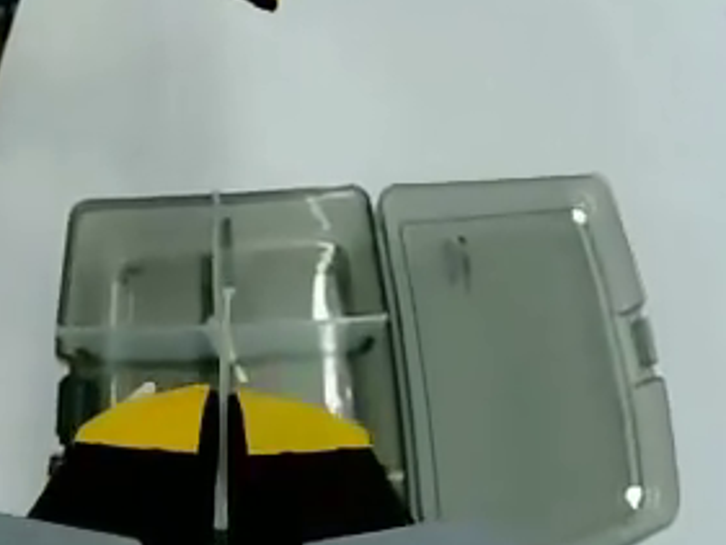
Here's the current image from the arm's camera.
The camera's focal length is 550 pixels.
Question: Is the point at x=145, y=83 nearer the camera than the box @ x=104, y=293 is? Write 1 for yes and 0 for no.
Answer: 0

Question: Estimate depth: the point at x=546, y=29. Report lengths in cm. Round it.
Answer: 32 centimeters

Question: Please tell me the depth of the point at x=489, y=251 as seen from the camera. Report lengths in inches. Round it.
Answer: 9 inches

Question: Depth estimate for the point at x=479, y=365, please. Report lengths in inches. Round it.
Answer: 8 inches

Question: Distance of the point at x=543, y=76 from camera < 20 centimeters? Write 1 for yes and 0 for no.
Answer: 0

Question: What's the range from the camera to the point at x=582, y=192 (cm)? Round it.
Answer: 24 centimeters

